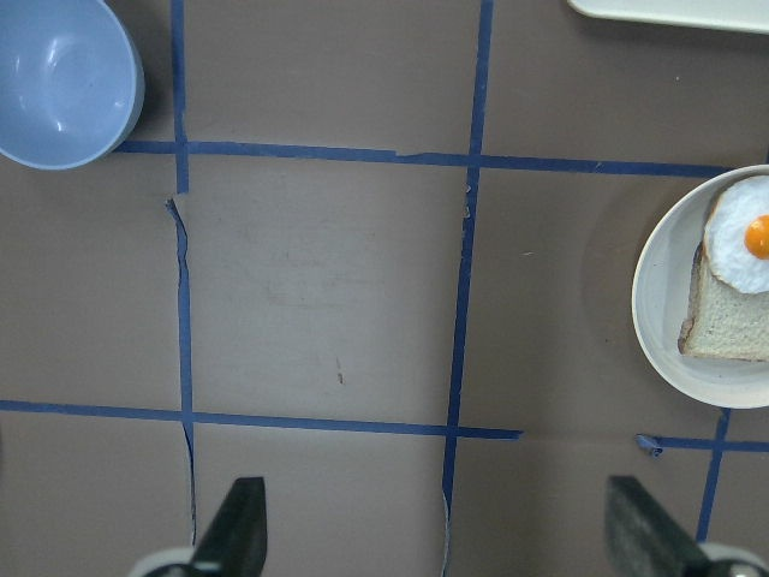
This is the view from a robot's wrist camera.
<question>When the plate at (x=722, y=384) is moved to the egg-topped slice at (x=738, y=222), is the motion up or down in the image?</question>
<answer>up</answer>
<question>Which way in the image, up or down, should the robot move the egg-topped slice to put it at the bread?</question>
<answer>down</answer>
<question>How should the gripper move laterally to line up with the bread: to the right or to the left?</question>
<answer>right</answer>
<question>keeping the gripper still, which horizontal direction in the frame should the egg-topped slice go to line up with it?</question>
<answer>left</answer>
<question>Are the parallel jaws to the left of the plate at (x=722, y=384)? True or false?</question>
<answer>true</answer>
